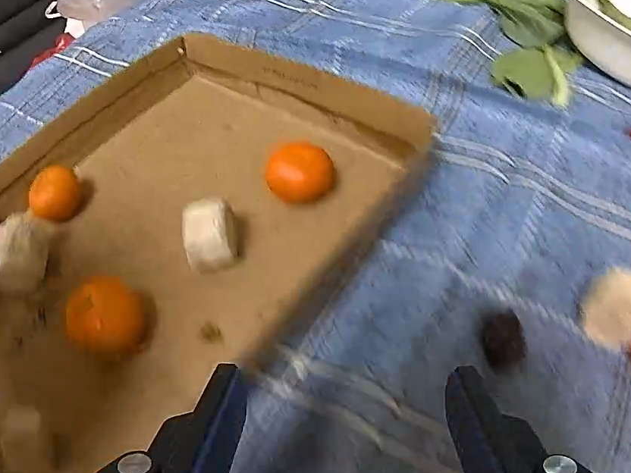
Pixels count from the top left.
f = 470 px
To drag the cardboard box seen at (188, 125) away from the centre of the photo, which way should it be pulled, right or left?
left
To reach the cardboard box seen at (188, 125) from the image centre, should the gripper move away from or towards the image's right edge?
away from
